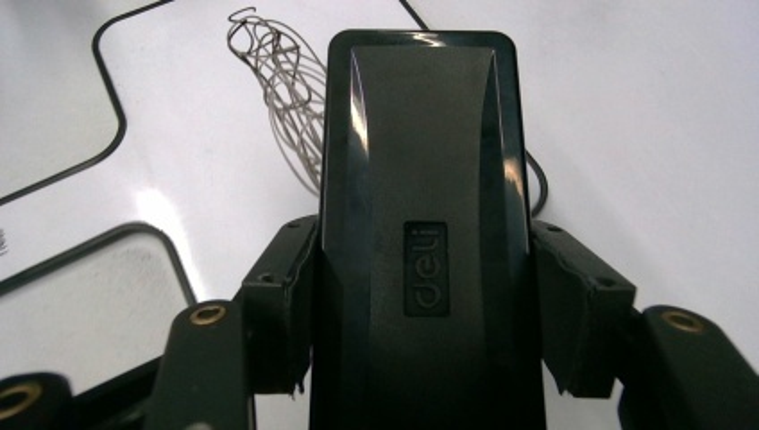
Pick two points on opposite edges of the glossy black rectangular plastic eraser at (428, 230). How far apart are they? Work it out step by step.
Actual size ≈ 4.2 cm
Edge pixels: (321, 230), (527, 230)
Size in pixels = 527 − 321 = 206 px
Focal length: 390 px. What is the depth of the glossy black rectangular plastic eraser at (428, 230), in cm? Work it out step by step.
Distance = focal length × actual size ÷ size in pixels = 390 × 4.2 ÷ 206 = 8.0 cm
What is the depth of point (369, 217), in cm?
8.0
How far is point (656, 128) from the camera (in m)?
0.192
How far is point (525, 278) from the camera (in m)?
0.076
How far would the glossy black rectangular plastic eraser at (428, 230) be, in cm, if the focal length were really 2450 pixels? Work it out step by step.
Distance = focal length × actual size ÷ size in pixels = 2450 × 4.2 ÷ 206 = 50.0 cm
